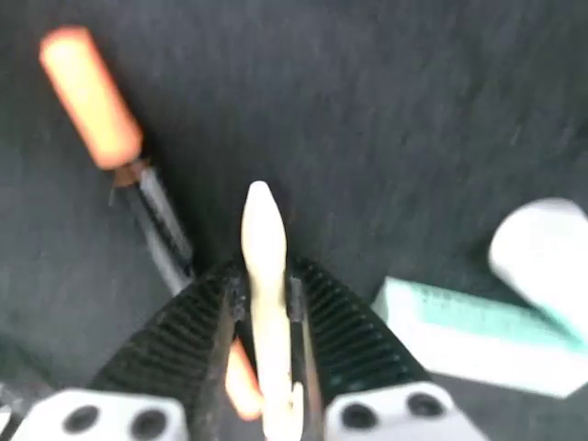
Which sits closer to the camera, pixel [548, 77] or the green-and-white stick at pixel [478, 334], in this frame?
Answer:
pixel [548, 77]
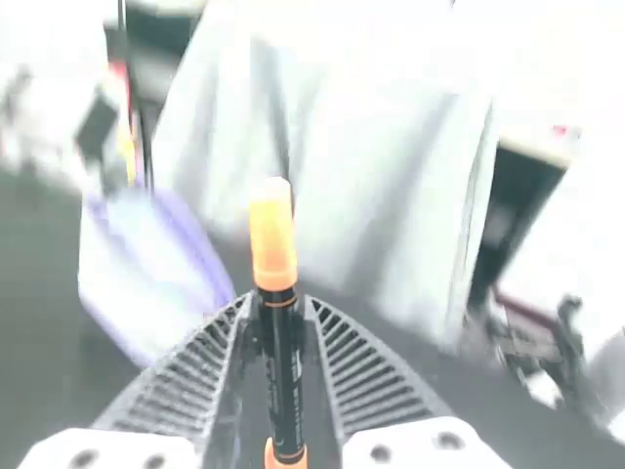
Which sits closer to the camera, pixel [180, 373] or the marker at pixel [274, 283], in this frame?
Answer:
pixel [180, 373]
